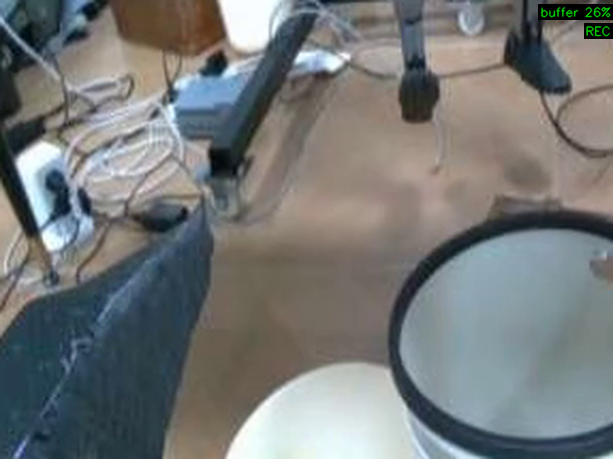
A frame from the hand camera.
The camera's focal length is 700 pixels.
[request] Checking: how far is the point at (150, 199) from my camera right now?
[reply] Maybe 5.5 feet.
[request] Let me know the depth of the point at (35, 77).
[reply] Somewhere near 7.7 feet.
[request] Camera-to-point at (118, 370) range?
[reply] Estimated at 0.3 feet.
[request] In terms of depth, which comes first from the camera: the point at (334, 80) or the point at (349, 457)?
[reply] It's the point at (349, 457).
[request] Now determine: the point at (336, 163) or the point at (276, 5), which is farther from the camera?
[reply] The point at (276, 5) is further.
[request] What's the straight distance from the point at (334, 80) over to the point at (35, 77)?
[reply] About 3.3 feet.
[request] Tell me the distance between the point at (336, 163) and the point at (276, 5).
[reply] ~2.0 feet
